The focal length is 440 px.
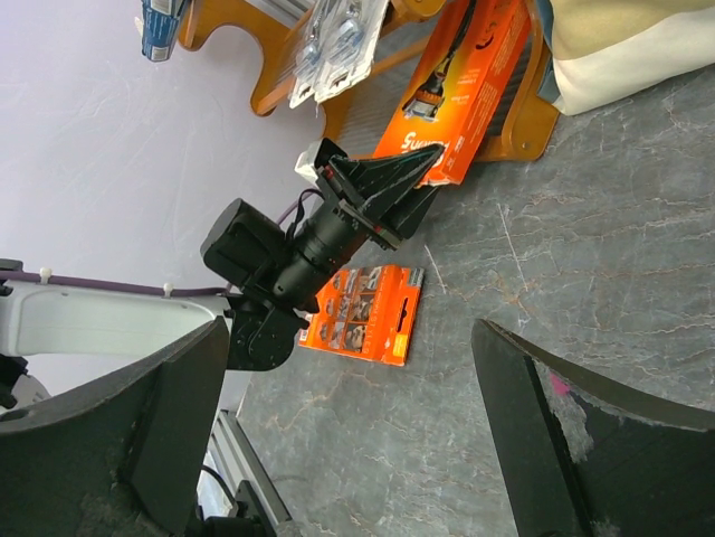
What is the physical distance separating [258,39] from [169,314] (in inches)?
19.86

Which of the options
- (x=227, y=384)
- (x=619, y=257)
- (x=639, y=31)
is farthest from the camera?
(x=227, y=384)

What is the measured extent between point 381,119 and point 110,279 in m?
0.494

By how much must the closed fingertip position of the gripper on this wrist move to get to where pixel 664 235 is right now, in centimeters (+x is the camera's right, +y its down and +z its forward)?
(18.7, -4.1, 10.9)

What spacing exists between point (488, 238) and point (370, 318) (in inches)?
5.61

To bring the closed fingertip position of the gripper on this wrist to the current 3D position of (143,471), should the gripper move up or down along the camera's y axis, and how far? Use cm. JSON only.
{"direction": "down", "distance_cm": 2.1}

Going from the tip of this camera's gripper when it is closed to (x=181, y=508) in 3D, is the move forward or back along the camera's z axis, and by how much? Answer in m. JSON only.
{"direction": "back", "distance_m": 0.040}

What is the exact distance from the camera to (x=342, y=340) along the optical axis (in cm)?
47.9

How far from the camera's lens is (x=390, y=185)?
38.6cm

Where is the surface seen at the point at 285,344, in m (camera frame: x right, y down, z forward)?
(-0.068, 0.073, 0.427)

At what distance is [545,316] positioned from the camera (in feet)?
1.007

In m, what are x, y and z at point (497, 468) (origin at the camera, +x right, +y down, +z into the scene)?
(0.098, 0.137, 0.298)

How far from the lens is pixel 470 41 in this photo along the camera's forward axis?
374 millimetres

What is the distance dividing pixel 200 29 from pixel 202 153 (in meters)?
0.187

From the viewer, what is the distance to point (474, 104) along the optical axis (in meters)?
0.350

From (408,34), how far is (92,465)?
27.12 inches

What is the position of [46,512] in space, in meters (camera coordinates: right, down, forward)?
(-0.045, 0.035, 0.063)

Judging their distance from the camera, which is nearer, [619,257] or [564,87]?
[619,257]

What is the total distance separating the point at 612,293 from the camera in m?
0.272

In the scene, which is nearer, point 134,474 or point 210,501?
point 134,474

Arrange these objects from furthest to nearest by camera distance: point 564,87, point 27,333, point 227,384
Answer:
point 227,384, point 27,333, point 564,87

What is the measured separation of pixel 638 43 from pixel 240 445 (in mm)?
676

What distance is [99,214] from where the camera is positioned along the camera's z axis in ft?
2.228

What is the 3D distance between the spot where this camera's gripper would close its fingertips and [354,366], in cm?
34.9

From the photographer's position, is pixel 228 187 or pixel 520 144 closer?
pixel 520 144

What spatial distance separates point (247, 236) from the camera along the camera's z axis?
39.6 centimetres

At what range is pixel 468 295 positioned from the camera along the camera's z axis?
14.82 inches
